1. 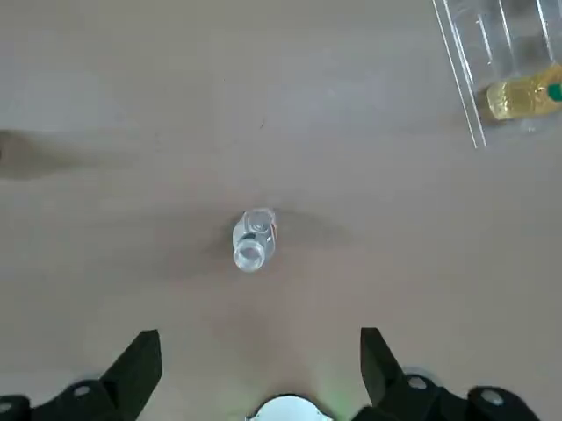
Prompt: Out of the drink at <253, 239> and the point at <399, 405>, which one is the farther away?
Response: drink at <253, 239>

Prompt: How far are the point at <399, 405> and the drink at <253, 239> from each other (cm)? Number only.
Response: 38.0

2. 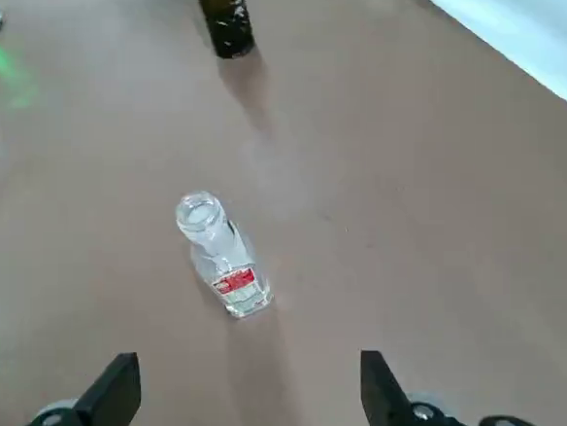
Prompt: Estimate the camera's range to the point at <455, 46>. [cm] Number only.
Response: 68.7

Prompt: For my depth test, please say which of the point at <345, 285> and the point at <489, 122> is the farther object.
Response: point at <489, 122>

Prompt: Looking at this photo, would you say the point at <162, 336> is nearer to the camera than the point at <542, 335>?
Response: No

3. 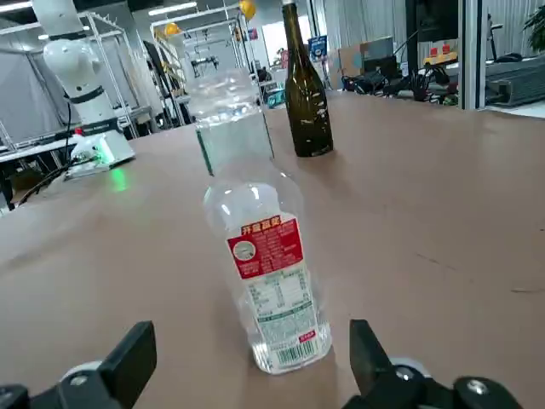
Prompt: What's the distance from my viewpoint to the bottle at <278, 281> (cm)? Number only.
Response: 19.4

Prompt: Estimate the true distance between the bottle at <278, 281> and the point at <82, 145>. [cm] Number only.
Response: 110.9

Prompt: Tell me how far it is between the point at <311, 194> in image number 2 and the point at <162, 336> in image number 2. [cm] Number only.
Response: 28.1

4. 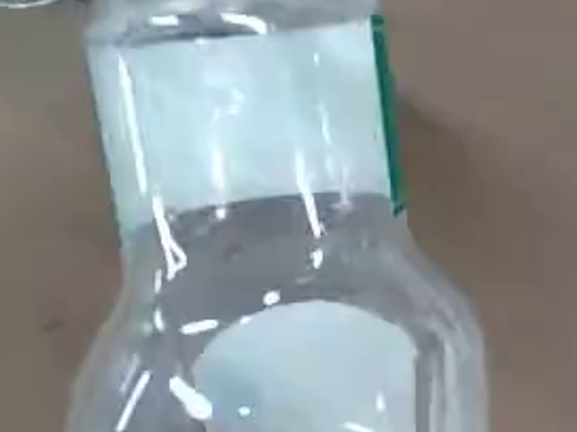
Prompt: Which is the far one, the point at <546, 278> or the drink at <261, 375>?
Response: point at <546, 278>

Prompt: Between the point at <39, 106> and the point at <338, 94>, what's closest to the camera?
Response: point at <338, 94>

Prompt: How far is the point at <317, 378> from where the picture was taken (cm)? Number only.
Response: 10.1

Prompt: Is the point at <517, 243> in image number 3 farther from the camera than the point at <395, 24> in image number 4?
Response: No

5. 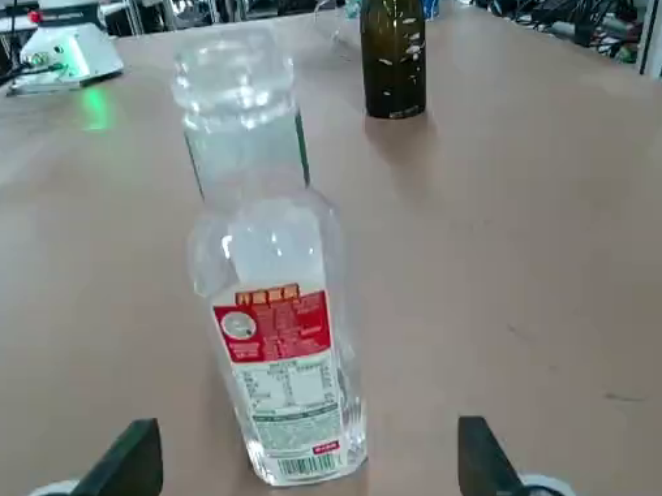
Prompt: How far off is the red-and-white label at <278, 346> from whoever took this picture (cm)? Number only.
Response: 19.5

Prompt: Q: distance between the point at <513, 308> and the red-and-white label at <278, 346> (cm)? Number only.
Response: 20.0

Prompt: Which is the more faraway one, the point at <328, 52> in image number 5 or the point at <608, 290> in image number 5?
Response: point at <328, 52> in image number 5

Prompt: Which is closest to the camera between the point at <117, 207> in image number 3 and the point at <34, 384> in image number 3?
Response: point at <34, 384> in image number 3

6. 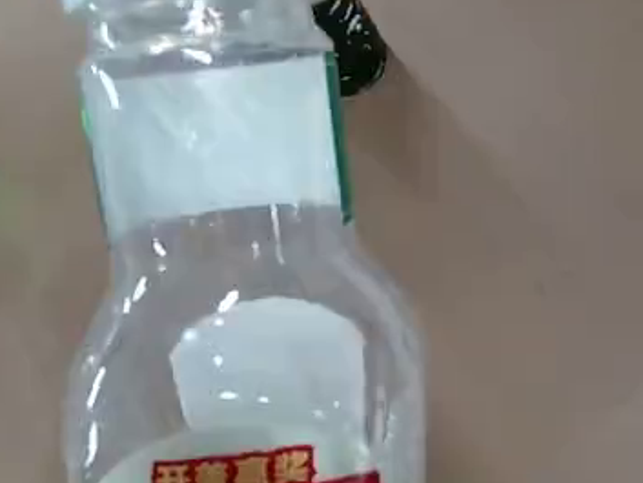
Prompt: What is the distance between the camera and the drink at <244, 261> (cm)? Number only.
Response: 10.6

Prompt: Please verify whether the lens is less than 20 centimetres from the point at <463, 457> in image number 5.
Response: Yes

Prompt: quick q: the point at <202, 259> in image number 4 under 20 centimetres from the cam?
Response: Yes

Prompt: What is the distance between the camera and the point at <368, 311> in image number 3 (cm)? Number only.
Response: 26.8

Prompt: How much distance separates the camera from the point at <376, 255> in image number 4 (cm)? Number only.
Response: 10.8

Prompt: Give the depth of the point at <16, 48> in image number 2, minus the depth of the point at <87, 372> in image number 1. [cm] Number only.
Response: 22.5

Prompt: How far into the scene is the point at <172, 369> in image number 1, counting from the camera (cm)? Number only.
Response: 70.3

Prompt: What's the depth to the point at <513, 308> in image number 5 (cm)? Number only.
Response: 33.5

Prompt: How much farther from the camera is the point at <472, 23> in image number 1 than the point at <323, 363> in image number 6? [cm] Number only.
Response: 45.4

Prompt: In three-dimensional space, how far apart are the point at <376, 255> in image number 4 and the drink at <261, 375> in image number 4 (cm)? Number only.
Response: 2.2

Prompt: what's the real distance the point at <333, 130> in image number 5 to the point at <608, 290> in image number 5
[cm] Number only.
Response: 42.2

